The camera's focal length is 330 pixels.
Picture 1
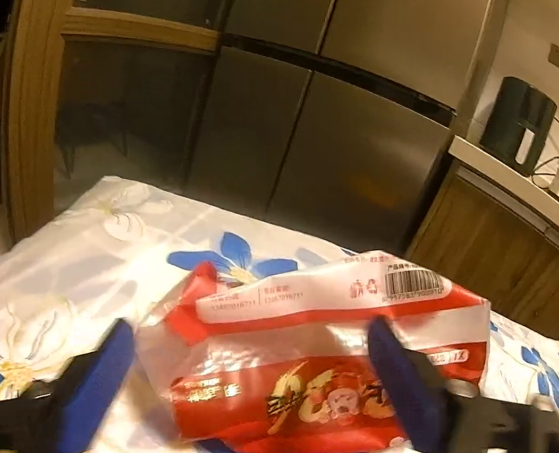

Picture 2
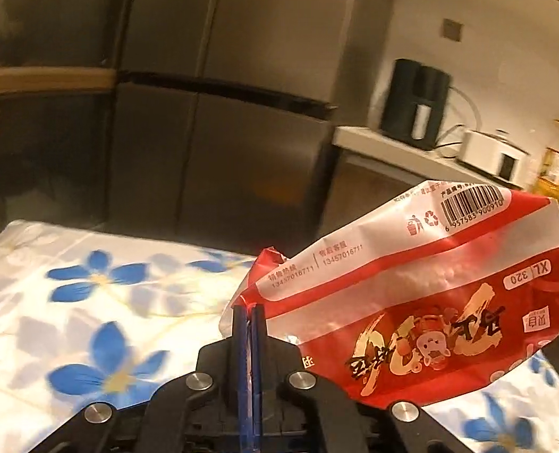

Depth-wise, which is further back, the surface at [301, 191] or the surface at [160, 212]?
surface at [160, 212]
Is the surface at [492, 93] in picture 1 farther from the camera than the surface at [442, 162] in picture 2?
yes
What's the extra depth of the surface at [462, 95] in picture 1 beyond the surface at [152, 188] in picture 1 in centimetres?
26.0
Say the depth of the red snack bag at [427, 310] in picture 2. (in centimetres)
12.8
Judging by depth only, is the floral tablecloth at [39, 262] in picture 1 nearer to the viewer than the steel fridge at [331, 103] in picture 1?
yes
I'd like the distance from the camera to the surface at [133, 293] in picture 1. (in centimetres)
18.2
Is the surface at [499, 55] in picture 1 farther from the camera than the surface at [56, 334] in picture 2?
yes
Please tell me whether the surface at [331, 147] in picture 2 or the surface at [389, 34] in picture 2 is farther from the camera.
surface at [389, 34] in picture 2
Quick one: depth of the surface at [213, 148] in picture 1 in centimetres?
100.6
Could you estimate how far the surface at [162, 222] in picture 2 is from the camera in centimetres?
98.7
